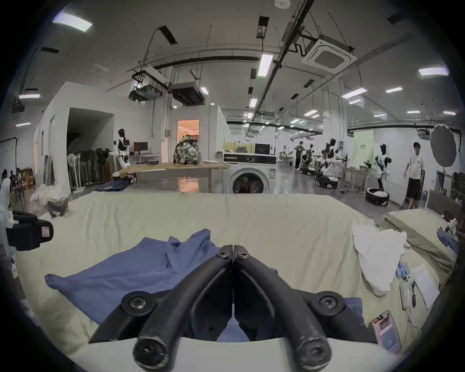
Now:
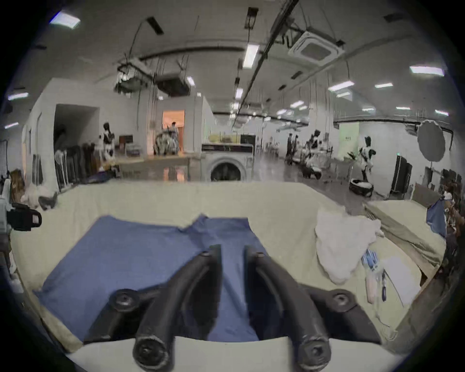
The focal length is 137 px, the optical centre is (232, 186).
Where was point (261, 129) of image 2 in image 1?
[275, 138]
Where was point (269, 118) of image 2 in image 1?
[282, 127]
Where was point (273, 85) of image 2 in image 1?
[286, 93]
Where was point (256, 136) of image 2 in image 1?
[270, 145]
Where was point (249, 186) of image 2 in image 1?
[280, 199]
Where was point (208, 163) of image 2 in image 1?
[230, 173]
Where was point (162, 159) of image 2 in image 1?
[183, 168]
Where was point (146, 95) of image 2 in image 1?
[160, 104]
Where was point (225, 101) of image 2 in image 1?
[238, 111]
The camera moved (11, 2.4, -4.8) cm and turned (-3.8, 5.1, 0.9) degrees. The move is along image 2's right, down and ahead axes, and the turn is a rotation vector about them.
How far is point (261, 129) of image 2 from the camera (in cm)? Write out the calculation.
Same point in image 1: (275, 138)
Lens distortion: small
With the camera's turn undone = (275, 138) rotated by (3.8, -5.1, -0.9) degrees = (262, 128)
Parallax in x = 262 − 261 = 1 px, too small to triangulate
Depth by eye ≈ 767.1 cm
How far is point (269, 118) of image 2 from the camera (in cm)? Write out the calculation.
Same point in image 1: (282, 127)
Lens distortion: too large to triangulate
Depth by eye ≈ 745.0 cm
